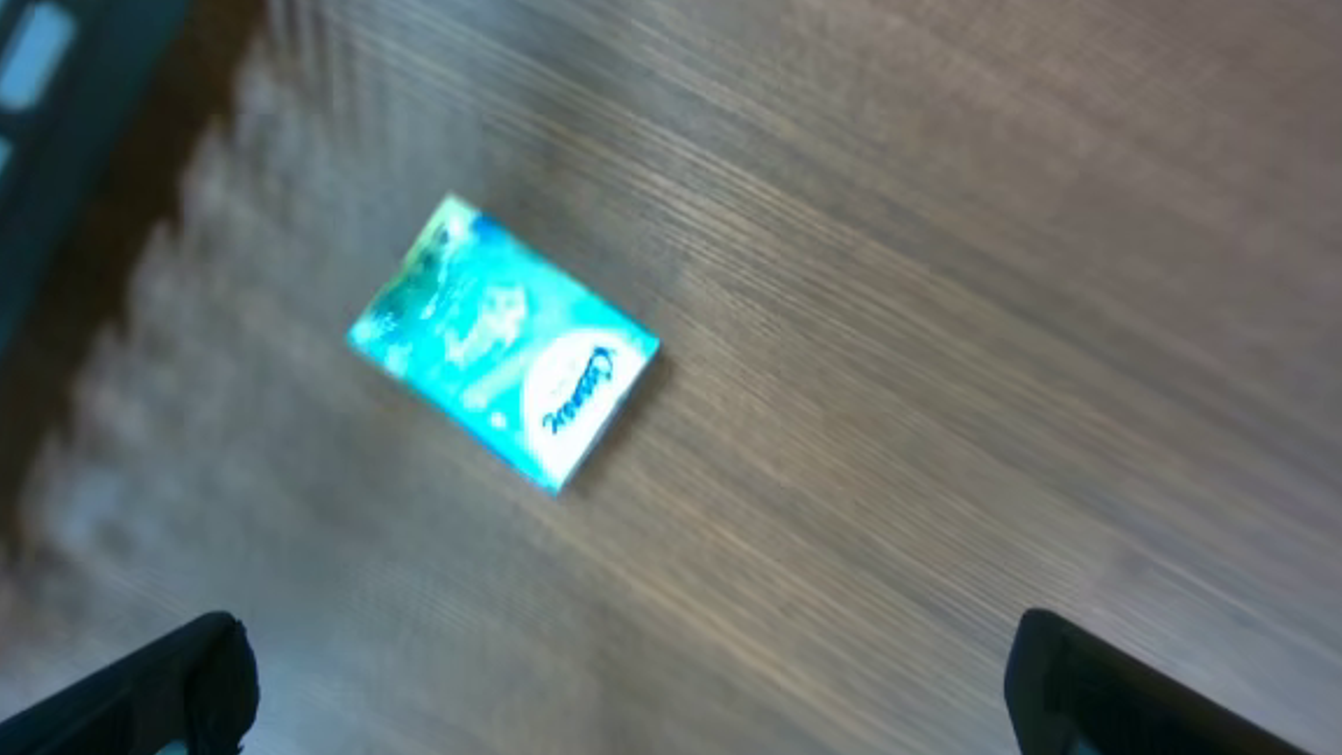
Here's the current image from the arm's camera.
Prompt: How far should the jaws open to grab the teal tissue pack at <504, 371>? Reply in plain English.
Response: The breadth of the teal tissue pack at <504, 371> is about 5.0 centimeters.

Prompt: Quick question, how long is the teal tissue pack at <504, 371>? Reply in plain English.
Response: The overall length of the teal tissue pack at <504, 371> works out to 7.2 centimeters.

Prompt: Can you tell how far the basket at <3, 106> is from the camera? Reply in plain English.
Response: Measured from the camera, the basket at <3, 106> is 18.7 centimeters away.

